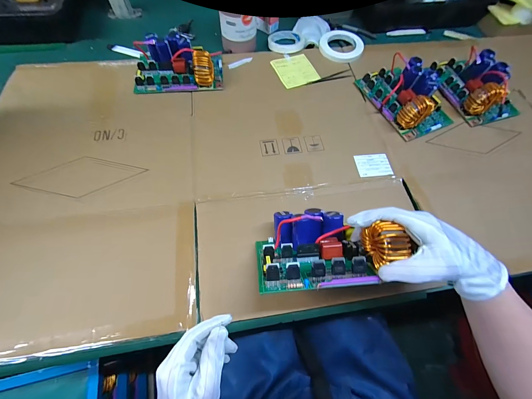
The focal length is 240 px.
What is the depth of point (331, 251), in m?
0.308
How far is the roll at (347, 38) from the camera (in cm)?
63.9
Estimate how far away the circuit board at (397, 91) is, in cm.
53.9
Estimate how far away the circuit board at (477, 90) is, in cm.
56.2
